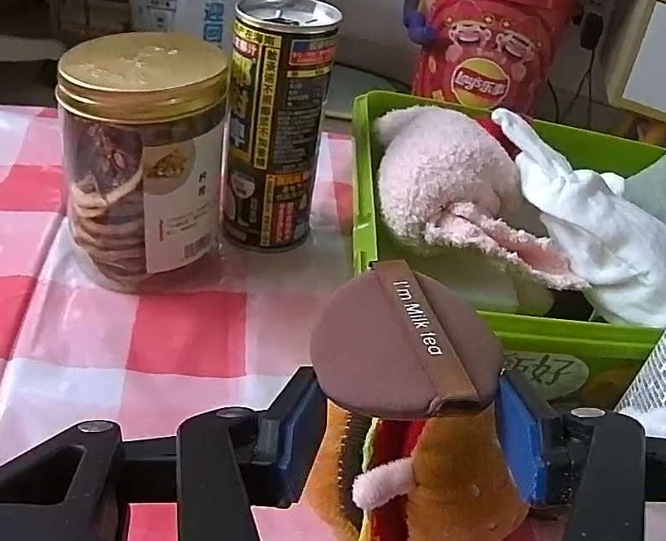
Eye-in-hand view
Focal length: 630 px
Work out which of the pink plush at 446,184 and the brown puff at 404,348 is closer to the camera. Going with the brown puff.
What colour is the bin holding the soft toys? The bin is green.
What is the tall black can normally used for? Holding a drink
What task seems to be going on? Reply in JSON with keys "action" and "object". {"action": "gripping", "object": "round brown puff"}
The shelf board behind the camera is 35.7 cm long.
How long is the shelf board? 35.7 cm
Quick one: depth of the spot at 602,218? 254 mm, roughly.
